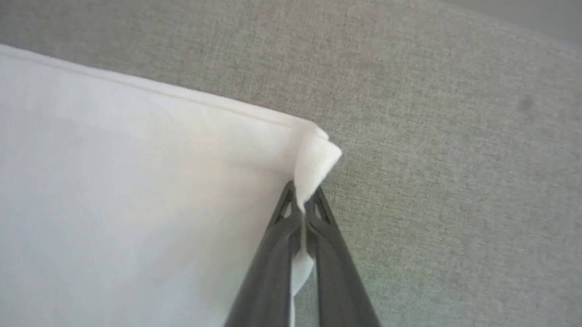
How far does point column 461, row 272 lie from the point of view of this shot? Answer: 0.106 m
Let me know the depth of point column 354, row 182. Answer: 0.102 m
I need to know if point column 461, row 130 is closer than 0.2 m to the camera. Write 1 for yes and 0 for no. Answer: 1
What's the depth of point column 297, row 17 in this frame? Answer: 0.103 m
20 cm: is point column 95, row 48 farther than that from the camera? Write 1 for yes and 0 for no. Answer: 0
